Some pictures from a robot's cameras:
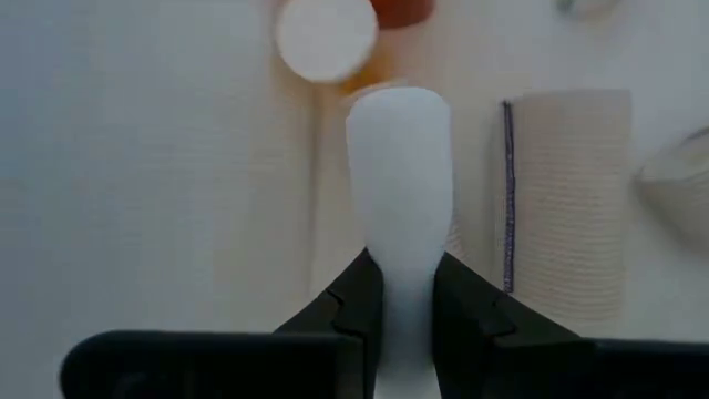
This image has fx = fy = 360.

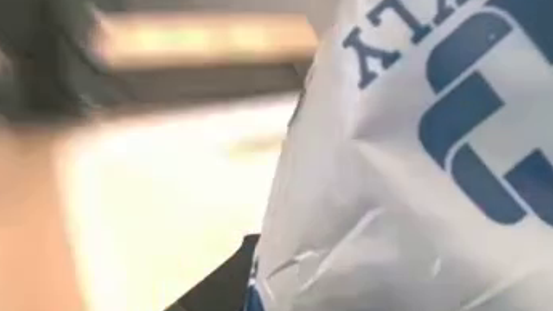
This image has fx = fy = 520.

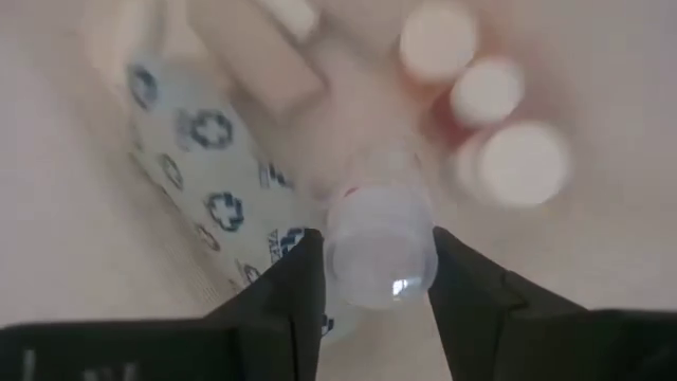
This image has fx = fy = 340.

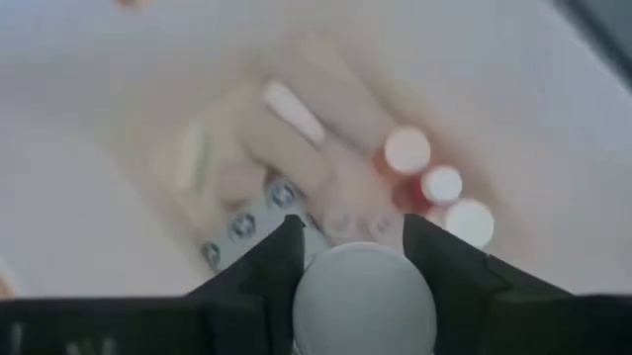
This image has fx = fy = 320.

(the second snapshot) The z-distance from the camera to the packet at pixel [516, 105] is 0.06 meters.
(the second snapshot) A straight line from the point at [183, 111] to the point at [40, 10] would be 0.21 meters long.
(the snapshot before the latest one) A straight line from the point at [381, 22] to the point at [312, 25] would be 0.05 meters long.
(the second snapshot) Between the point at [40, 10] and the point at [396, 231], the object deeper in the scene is the point at [40, 10].
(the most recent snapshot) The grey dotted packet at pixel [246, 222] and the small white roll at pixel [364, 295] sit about 0.26 meters from each other.
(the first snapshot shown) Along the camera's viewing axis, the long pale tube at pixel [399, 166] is 0.09 meters out.
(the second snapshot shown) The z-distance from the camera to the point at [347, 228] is 0.07 meters.
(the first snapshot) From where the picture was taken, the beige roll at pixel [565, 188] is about 0.16 meters away.
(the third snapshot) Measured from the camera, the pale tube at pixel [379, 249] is 0.09 meters away.
